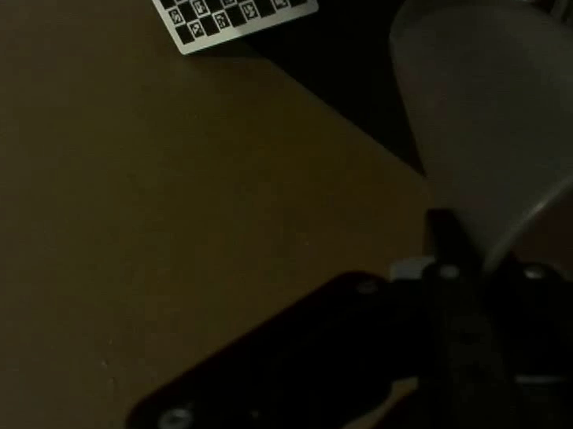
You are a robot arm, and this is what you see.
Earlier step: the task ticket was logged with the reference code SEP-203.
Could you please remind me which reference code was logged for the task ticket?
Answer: It was SEP-203.
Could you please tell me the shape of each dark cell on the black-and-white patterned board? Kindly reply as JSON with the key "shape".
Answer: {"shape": "square"}
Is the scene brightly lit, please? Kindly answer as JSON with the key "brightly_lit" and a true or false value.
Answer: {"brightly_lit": false}
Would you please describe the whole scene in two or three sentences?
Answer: The view is dim and looks down on a brown surface, with a black-and-white checkered board carrying small square markers partly visible at the top. A translucent, pale cup-like container is at the right, next to the dark gripper parts that reach in from the bottom. A very dark area lies behind the surface's edge near the top.
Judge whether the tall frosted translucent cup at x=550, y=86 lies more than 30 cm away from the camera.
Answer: no
